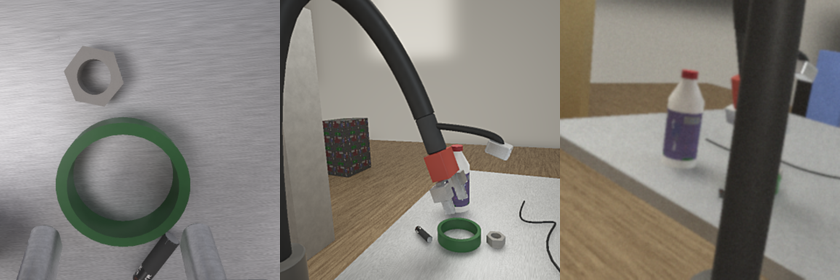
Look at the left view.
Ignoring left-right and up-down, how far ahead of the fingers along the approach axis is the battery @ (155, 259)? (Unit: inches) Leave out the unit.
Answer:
1.4
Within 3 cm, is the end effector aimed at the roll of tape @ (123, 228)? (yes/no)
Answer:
No.
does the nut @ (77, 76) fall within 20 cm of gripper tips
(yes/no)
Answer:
Yes.
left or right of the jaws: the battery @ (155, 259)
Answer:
right
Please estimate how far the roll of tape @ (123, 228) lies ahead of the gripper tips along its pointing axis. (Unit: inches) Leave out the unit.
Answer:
1.9
